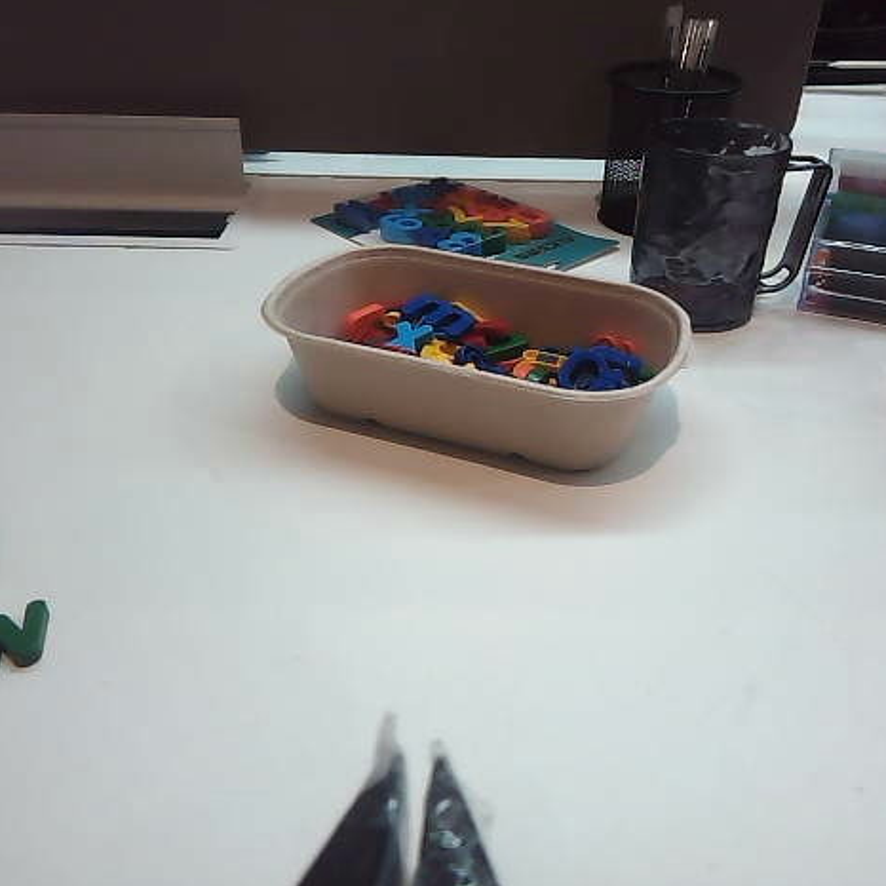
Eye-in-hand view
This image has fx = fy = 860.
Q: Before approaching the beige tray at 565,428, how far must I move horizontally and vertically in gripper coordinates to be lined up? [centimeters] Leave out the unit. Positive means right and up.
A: +3.3, -9.7
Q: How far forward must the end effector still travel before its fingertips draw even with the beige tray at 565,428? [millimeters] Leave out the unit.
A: 235
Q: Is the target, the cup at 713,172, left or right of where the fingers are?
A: right
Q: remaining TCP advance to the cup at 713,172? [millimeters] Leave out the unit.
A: 383
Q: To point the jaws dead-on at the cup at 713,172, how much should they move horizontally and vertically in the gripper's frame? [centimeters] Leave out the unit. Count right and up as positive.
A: +11.2, -3.4
